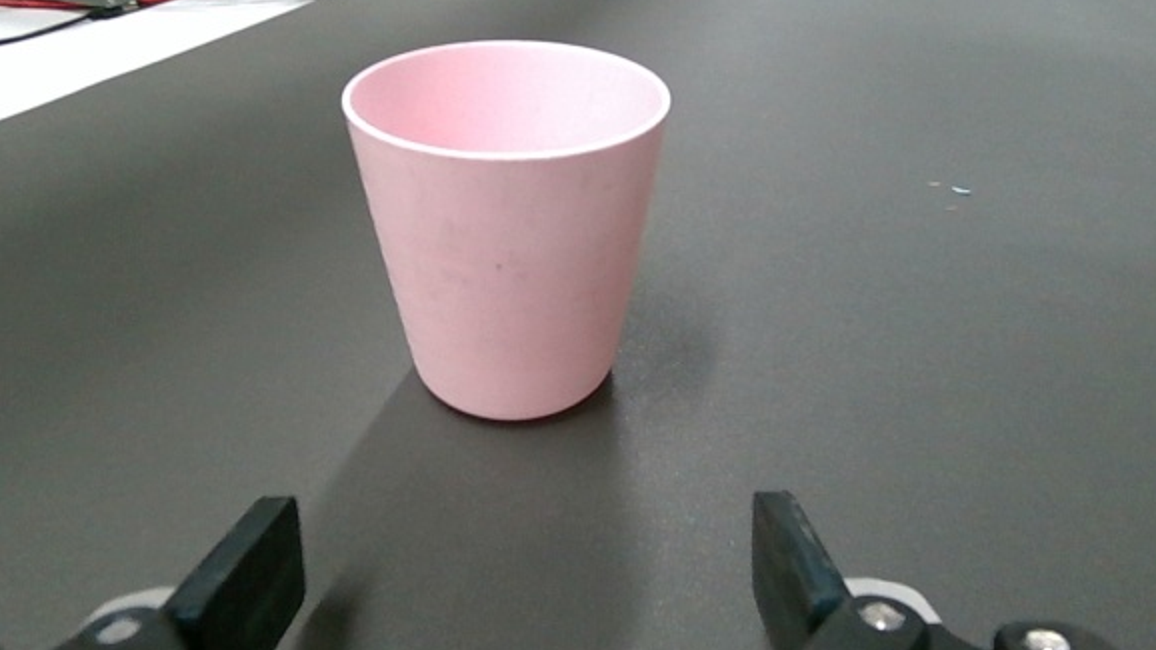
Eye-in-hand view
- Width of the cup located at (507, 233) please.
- Roughly 6.5 cm
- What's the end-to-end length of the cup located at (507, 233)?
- Roughly 10.0 cm
